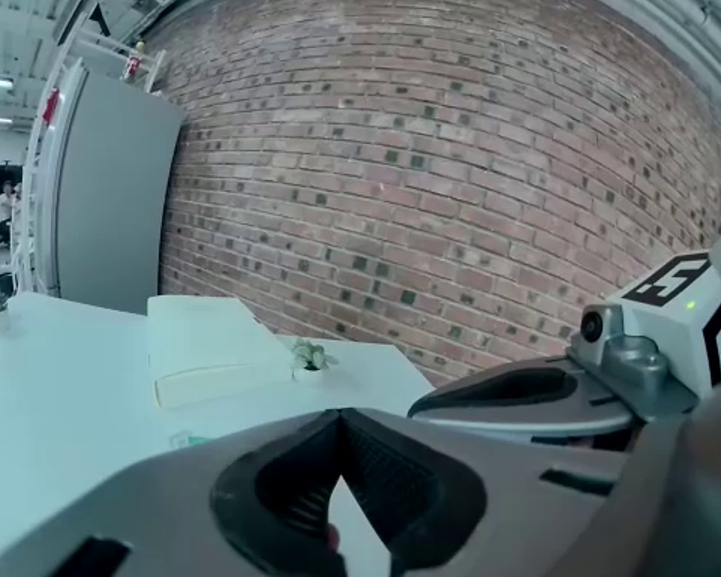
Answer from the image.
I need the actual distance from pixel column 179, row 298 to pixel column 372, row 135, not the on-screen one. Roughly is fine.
Approx. 75 cm.

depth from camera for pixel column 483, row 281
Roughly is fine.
Approx. 66 cm.

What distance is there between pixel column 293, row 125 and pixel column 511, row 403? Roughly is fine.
Approx. 96 cm.

